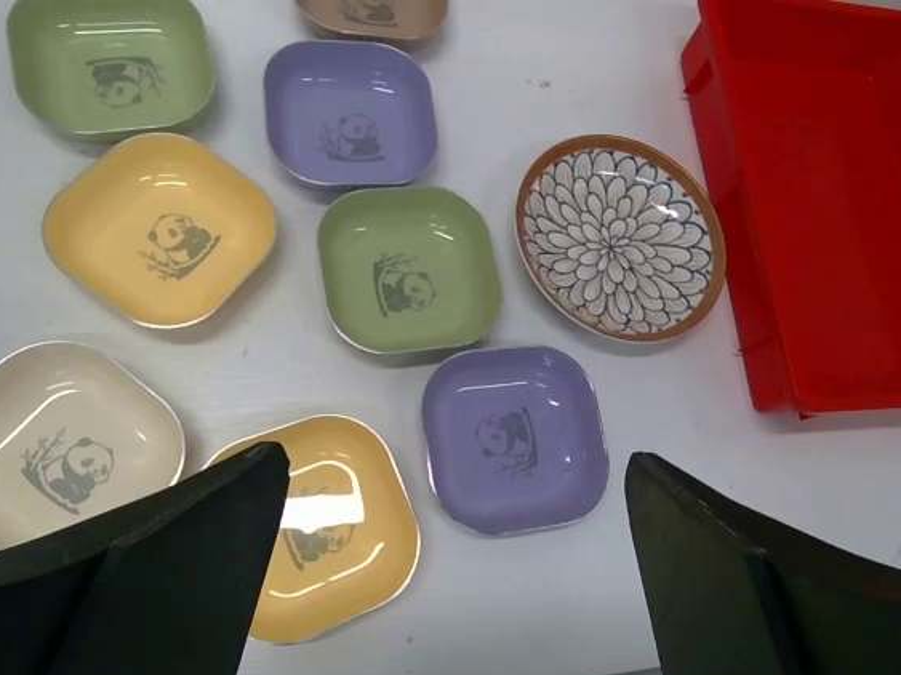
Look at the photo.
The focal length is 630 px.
Question: Would a 8 cm gap between the fingers be wide enough for the lilac dish @ <519, 463>? Reply YES or NO.
Answer: NO

Question: What is the camera-frame offset (left/right, up/down, forward/back) of the lilac dish @ <519, 463> relative to the green dish @ <408, 263>? Report lengths in cm. Count left and up and forward as positive.
Answer: (-9.3, -16.8, -2.4)

Question: Is the green dish @ <408, 263> narrow enough to fit between the fingers when they open to 30 cm? Reply YES or NO.
Answer: YES

Question: To get to the lilac dish @ <519, 463> in this view, which way must the yellow plate @ <160, 227> slide, left or right?
Answer: right

Question: To drag the lilac dish @ <519, 463> across to the yellow plate @ <160, 227>, does it go up or down in the image?
Answer: up

Question: Would you say the yellow plate @ <160, 227> is narrower than 6 cm? Reply YES or NO.
Answer: NO

